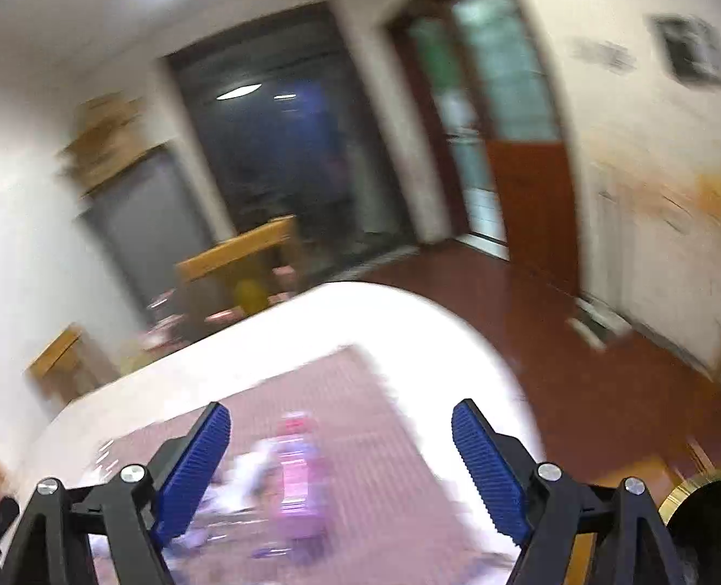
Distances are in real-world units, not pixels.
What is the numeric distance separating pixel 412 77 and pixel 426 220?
1332mm

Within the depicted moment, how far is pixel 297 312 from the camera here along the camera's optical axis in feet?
2.59

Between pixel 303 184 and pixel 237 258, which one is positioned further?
pixel 303 184

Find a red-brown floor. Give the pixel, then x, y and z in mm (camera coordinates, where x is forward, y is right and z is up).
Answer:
(582,364), at (1238, 1009, -306)

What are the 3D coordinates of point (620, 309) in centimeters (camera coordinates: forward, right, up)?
(132.0, 133.8, -5.6)

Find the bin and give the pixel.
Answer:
[719, 538]

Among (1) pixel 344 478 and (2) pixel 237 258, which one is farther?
(2) pixel 237 258

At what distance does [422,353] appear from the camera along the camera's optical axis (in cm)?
50.3

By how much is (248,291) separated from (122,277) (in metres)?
1.35

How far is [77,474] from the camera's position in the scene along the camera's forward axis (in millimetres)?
439

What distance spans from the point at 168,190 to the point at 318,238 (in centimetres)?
154.3

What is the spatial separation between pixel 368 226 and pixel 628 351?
2.44 m

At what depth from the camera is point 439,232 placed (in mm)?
3037

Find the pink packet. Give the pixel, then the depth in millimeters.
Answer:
[296,472], 310 millimeters

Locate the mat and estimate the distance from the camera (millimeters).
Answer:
(365, 472), 337 millimeters

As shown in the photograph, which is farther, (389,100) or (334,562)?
(389,100)

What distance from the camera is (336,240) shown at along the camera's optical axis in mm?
3079

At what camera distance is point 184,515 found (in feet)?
0.22

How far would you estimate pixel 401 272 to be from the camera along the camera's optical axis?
276.1 cm

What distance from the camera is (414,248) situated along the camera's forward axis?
309.0 cm

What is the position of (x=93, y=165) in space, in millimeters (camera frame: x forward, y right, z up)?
(1446, -1617, 829)
